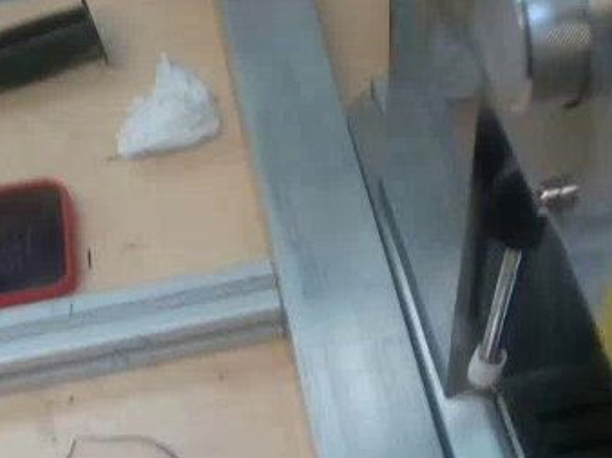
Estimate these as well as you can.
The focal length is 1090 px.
If depth is the z coordinate along the optical axis, pointing away from the lens, is the depth of the crumpled white tissue lower than that of the round knob? Answer: no
Pulling the round knob toward the side edge of the photo it's closest to: right or left? Answer: right
If air were blown at the round knob from the photo's middle outward, which way would the round knob be pushed, left or right? Answer: right
A helper must lay a rope straight from the camera to one object. Which requires the shortest rope, the crumpled white tissue or the round knob? Answer: the round knob
